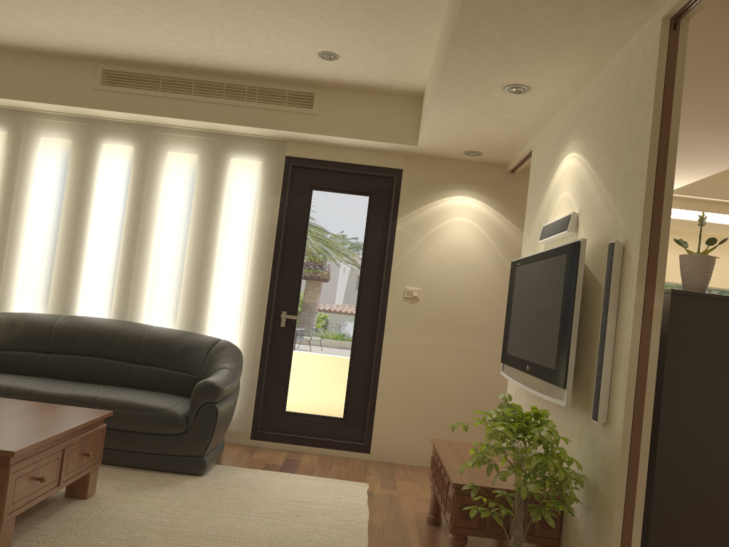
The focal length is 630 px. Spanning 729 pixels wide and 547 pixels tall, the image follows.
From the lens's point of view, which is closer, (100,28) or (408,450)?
(100,28)

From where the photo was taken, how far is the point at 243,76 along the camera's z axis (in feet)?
16.8

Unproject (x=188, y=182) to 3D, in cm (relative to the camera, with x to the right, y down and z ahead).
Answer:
(-150, -77, 538)

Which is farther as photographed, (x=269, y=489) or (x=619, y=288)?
(x=269, y=489)

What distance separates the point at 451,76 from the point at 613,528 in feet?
7.88

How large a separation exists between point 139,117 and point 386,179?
6.96ft

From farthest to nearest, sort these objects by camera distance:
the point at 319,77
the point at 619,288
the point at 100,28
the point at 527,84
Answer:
1. the point at 319,77
2. the point at 100,28
3. the point at 527,84
4. the point at 619,288

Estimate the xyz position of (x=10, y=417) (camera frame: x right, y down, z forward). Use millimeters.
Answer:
(-1844, 747, 3287)

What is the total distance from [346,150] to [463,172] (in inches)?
39.9

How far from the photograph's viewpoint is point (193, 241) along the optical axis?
536 centimetres

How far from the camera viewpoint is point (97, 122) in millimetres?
5412

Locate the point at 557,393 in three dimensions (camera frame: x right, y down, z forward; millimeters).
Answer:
(905, 564, 2968)

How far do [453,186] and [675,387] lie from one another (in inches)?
119

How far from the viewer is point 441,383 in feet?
17.4

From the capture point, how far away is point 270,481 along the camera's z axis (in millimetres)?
4339

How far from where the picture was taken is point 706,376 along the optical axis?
269 centimetres

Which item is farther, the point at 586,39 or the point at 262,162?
the point at 262,162

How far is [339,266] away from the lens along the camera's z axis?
213 inches

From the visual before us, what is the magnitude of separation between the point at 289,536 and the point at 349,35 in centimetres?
305

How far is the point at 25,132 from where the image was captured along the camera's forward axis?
5412mm

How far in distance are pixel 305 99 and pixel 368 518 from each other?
3.34m

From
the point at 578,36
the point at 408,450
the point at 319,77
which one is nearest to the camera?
the point at 578,36

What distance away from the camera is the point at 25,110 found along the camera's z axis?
540 cm
